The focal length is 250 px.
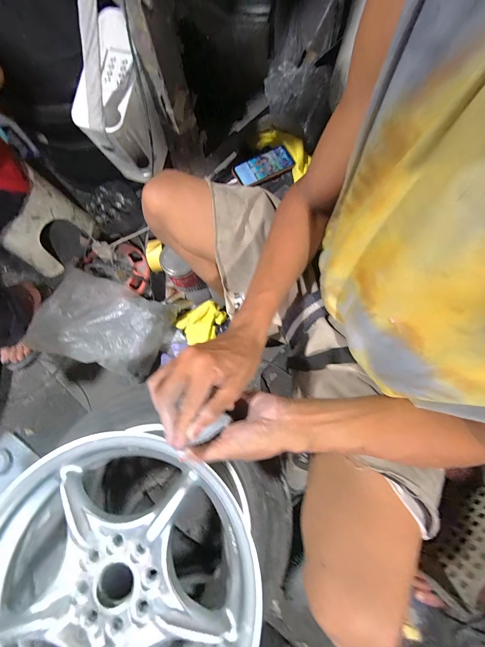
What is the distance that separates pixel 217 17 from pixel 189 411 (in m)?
1.14

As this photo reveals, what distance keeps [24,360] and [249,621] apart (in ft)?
2.68

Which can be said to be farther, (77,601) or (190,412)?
(77,601)

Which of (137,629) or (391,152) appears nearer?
(391,152)

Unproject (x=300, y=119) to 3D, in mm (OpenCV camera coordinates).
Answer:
(176, -617, 757)

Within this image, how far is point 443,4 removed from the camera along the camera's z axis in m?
0.14

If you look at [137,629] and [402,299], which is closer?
[402,299]

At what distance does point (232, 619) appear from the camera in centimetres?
35.8

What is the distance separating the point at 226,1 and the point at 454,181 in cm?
107.1

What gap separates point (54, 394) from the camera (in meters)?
0.72

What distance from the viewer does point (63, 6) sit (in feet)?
1.44

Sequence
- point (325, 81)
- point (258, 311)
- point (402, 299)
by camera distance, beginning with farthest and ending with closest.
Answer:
1. point (325, 81)
2. point (258, 311)
3. point (402, 299)

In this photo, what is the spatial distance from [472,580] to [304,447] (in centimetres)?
62.0

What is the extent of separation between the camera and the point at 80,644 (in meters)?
0.34

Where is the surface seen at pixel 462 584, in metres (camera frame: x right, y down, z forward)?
(0.456, 0.540, 0.517)

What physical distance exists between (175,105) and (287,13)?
825 millimetres

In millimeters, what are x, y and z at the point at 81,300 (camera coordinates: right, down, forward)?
(-404, -57, 625)

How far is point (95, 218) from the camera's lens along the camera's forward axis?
74.6 centimetres

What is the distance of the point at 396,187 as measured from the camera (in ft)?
0.66

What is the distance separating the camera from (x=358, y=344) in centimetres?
30.7

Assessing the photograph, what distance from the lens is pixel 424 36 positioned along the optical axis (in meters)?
0.15

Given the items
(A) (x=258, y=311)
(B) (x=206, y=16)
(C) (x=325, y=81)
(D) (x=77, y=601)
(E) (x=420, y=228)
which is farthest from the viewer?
(B) (x=206, y=16)

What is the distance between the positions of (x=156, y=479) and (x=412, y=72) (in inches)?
33.84
